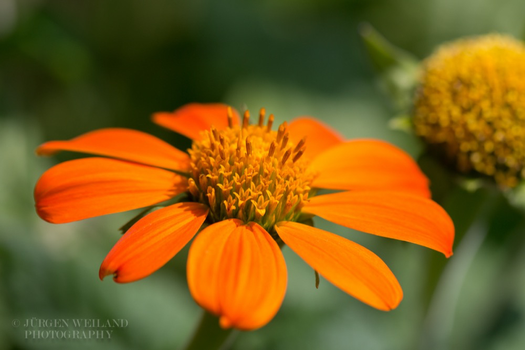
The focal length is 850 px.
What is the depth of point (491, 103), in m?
0.167
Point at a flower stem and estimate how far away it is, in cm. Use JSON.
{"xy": [209, 335], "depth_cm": 14.1}
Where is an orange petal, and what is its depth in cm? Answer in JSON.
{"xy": [122, 147], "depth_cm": 15.2}
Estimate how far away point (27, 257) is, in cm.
19.2
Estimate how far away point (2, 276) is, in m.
0.187
